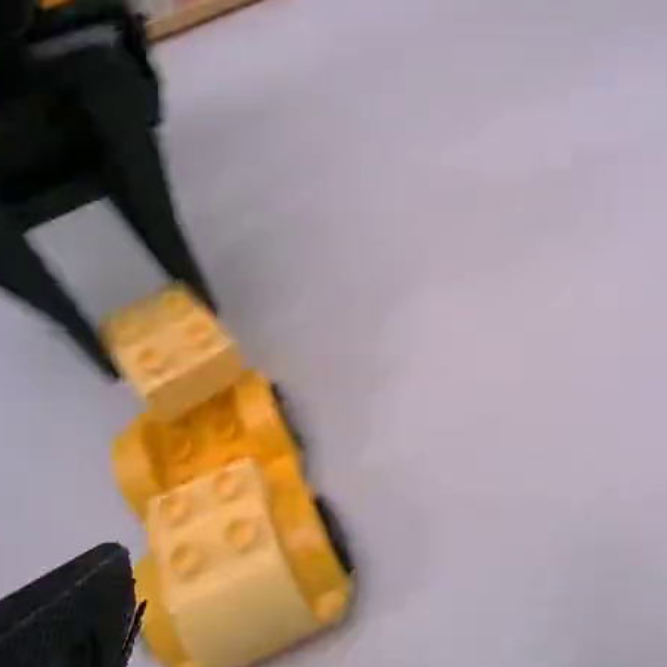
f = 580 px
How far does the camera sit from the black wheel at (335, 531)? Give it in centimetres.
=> Approximately 18.3 cm.
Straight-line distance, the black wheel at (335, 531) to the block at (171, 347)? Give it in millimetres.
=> It comes to 78 mm.
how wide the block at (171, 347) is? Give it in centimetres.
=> Just about 3.2 cm.
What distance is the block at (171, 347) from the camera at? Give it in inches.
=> Around 7.1 in.
